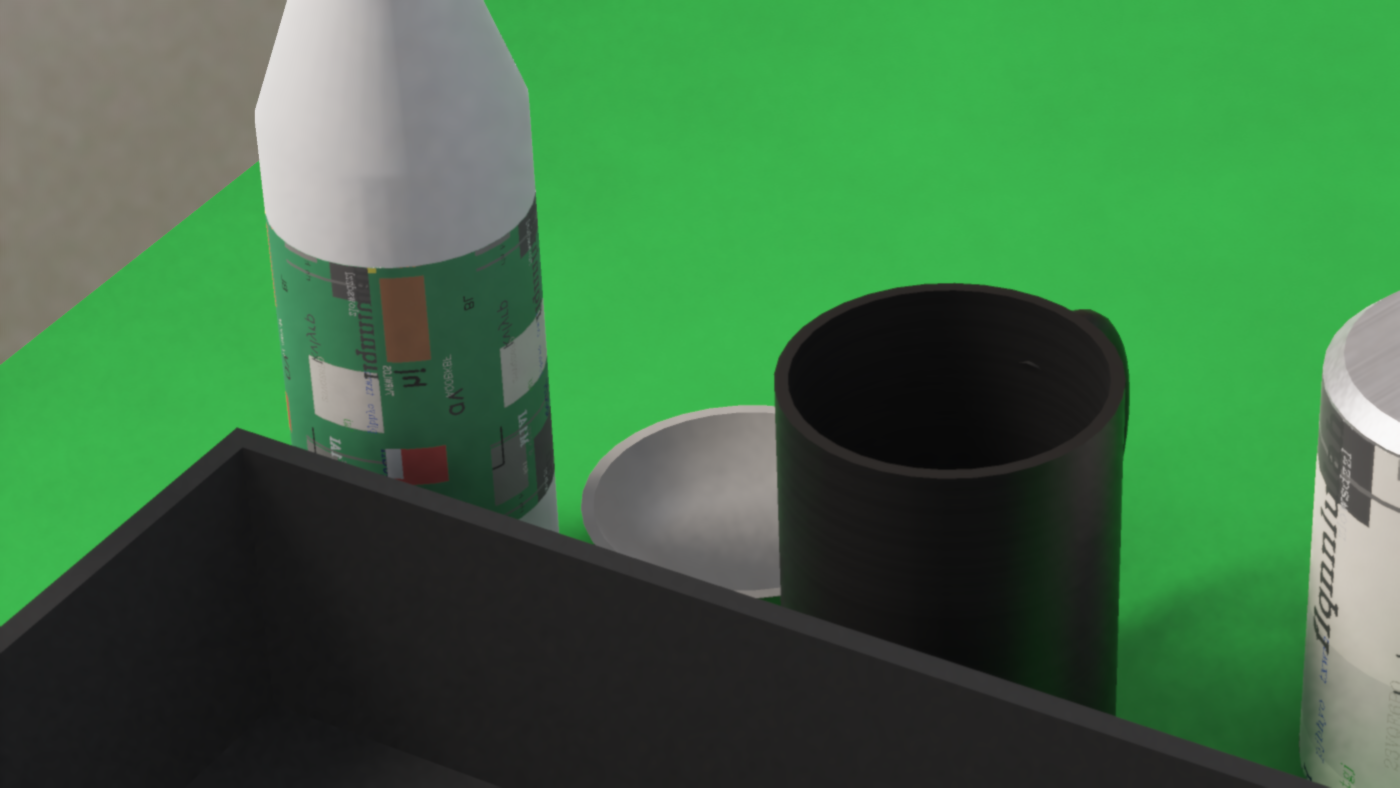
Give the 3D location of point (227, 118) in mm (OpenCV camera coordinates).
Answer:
(-177, -103, 1475)

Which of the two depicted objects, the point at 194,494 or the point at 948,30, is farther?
the point at 948,30

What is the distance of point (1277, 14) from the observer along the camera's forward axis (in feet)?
3.83

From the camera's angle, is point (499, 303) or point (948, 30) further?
point (948, 30)

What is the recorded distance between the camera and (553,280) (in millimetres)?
1059

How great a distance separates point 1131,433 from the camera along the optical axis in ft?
3.25

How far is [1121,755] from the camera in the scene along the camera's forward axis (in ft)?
2.54

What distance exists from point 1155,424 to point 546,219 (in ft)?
0.62

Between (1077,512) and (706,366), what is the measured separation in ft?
0.72

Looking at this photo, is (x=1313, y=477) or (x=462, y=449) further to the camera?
(x=1313, y=477)

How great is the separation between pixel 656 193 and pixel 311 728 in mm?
248

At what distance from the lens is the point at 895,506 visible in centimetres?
80.8

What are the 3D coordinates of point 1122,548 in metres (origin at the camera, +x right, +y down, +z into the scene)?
(0.102, 0.037, 0.950)

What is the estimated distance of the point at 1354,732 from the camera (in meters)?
0.84

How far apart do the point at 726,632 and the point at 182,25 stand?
2.208ft

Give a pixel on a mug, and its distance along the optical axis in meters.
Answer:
[965, 535], 0.810 meters

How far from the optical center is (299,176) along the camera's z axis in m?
0.84

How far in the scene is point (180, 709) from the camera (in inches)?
34.38
